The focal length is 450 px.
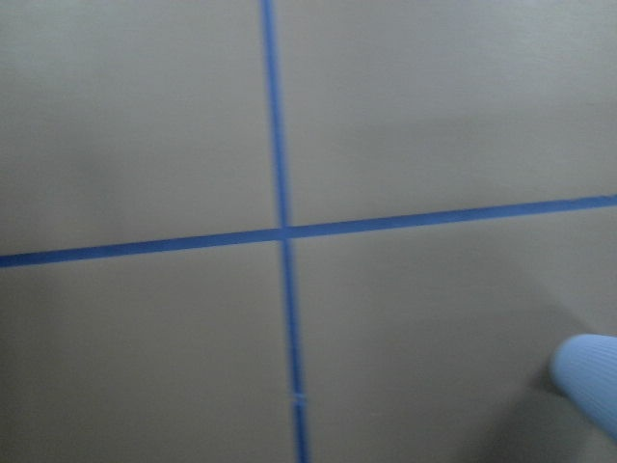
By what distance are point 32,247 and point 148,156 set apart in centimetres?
12.1

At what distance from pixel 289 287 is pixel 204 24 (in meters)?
0.23

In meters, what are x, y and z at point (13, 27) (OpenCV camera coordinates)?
(-0.246, -0.172, 0.371)

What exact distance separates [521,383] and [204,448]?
10.40 inches

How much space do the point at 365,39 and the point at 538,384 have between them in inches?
12.51

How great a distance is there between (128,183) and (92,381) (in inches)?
6.48

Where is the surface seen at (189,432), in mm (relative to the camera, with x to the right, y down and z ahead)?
(-98, 162, 366)

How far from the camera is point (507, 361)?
367 mm

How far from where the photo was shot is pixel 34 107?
369mm

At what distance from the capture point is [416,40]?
1.215 feet

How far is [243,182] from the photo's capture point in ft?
1.21

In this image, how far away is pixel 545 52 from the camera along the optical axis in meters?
0.37

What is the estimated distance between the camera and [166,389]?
1.202 feet

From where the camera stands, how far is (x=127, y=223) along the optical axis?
0.37 meters

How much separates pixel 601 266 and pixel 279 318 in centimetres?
26.8

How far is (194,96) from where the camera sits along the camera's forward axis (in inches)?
14.54

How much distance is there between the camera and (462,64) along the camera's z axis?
14.57 inches

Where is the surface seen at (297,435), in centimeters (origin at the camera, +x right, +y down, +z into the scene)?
(-0.9, 16.4, 36.6)
